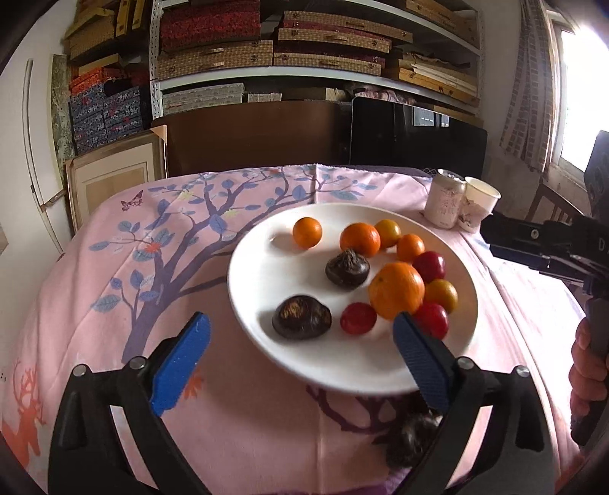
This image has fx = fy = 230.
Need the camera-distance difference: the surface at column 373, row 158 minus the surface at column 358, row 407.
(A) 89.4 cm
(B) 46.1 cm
A
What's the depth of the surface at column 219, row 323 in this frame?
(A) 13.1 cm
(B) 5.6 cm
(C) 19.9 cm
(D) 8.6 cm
C
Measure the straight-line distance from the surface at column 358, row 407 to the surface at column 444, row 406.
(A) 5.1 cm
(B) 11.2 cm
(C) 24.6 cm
B
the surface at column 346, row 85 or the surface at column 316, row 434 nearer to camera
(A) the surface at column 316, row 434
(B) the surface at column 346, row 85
A
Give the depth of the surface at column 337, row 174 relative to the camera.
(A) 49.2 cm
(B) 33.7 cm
A
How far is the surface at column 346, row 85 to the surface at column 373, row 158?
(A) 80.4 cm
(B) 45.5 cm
B
